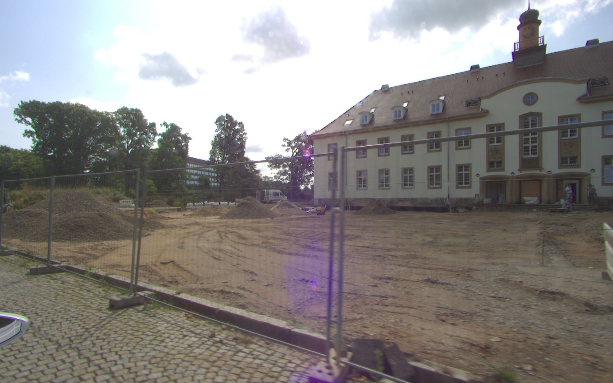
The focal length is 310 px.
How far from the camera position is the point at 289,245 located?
1236cm

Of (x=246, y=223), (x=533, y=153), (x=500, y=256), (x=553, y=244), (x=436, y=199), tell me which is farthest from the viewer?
(x=436, y=199)

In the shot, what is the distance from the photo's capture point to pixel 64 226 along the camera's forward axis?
14367mm

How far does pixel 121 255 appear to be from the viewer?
33.9ft

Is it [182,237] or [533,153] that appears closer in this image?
[182,237]

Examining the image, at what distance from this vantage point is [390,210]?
30.8 meters

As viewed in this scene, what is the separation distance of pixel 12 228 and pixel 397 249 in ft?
59.2

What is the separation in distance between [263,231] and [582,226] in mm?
17123

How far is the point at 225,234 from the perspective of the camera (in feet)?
53.2

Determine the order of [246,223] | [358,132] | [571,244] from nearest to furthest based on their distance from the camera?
[571,244]
[246,223]
[358,132]

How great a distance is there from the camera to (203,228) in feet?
62.8

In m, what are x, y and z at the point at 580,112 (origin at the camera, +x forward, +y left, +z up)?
(28.15, -24.56, 7.37)

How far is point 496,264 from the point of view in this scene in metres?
8.36

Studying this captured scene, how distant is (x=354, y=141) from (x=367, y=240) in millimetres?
29029

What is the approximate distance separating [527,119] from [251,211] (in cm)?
2785

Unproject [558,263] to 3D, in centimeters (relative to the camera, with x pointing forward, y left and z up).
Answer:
(815, -653, -165)

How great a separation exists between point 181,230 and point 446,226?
15.8 m

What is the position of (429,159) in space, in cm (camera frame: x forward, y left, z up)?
(3550, -1389, 416)

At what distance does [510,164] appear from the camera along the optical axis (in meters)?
31.2

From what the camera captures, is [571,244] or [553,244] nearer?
[553,244]

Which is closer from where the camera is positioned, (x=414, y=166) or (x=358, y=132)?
(x=414, y=166)

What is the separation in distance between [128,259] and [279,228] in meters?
9.73

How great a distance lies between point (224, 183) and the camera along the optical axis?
78688 millimetres
